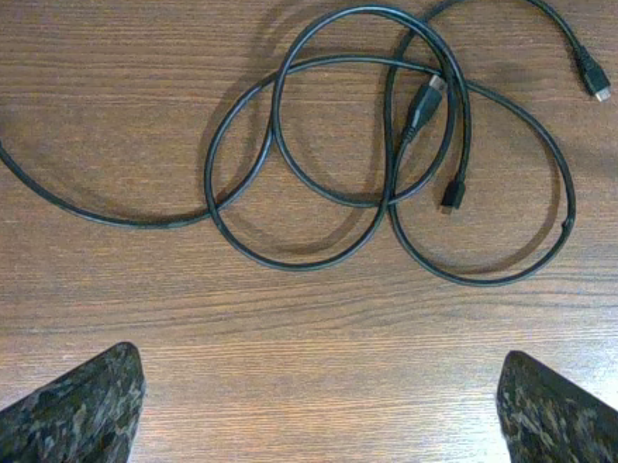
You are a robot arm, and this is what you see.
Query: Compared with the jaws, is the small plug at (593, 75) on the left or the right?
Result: right
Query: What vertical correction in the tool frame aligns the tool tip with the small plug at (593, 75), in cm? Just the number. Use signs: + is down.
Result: -1.1
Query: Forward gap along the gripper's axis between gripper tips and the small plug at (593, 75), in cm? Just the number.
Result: 29.4
